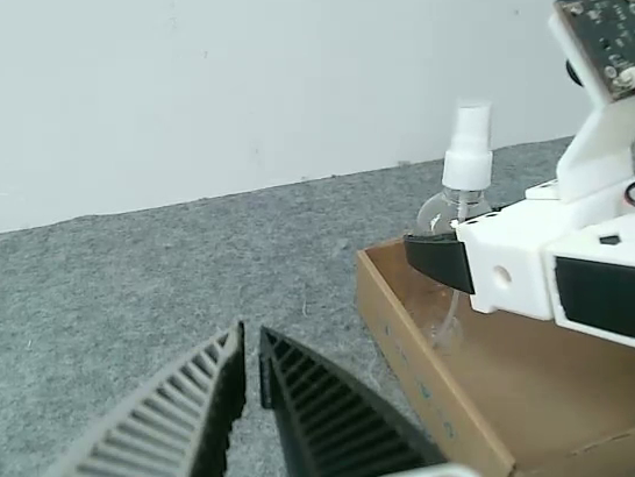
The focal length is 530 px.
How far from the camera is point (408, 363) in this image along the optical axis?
24.7 centimetres

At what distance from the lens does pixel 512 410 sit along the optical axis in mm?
256

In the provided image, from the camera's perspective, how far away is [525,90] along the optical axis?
1.504 ft

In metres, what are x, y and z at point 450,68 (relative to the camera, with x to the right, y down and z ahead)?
(0.107, -0.138, 0.436)

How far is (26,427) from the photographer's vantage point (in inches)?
9.68

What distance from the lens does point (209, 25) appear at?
383 mm

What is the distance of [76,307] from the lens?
30.5 centimetres

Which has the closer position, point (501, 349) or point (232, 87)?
point (501, 349)

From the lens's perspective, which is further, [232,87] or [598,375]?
[232,87]

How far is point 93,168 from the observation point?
40.0cm

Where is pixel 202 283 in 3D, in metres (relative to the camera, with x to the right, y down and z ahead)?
(-0.071, 0.028, 0.322)

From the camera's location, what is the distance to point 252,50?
396 mm

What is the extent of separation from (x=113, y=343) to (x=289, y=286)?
0.346 feet

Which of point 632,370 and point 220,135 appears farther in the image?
point 220,135

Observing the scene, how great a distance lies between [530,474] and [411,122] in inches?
12.46

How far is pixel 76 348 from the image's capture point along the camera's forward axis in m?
0.283

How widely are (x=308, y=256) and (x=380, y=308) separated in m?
0.089

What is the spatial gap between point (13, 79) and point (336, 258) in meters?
0.262

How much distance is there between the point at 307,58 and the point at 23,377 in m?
0.289

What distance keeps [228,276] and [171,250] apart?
46mm

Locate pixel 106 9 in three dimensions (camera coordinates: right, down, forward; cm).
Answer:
(-14.6, -15.8, 36.2)
